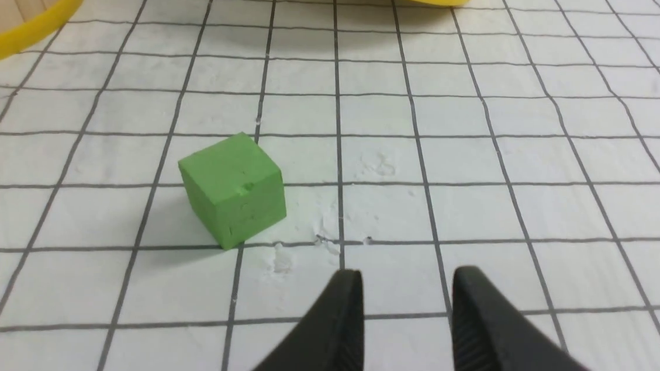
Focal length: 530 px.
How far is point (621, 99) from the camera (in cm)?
35.9
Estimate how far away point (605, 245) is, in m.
0.270
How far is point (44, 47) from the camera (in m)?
0.356
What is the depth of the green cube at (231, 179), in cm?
25.2
